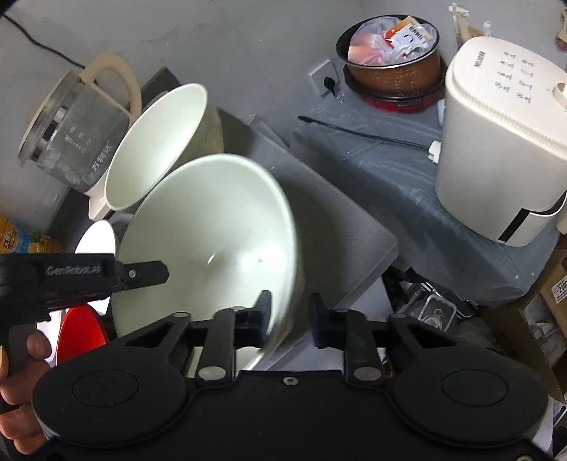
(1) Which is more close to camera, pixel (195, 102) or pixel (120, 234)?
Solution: It looks like pixel (195, 102) is nearer.
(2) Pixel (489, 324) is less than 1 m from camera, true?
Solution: Yes
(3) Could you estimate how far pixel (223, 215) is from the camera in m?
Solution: Close to 0.178 m.
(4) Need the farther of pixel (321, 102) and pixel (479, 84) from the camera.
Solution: Pixel (321, 102) is deeper.
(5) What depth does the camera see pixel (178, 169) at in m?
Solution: 0.166 m from the camera.
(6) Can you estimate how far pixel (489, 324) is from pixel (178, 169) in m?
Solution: Straight line: 0.779 m.
